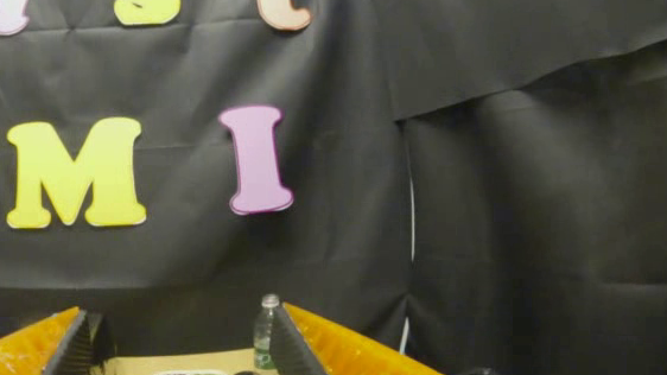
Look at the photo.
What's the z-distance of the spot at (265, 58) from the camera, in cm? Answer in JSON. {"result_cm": 102.6}
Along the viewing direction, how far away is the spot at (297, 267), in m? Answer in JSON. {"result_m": 0.978}
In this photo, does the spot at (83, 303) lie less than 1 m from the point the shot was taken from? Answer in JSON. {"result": true}
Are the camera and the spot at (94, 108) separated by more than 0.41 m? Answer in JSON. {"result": true}
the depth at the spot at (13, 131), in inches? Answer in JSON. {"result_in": 26.9}
